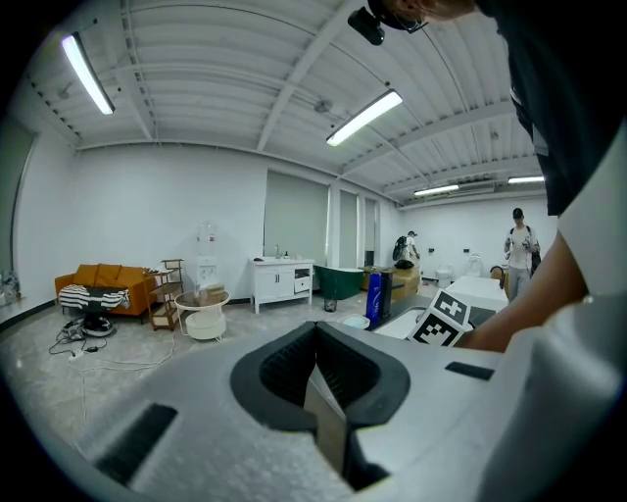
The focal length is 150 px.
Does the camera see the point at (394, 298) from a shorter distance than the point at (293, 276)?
no
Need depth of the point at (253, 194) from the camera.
around 255 centimeters
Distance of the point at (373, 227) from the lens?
around 454 centimeters
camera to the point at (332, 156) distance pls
around 293 centimeters
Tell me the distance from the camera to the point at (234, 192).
around 237 centimeters
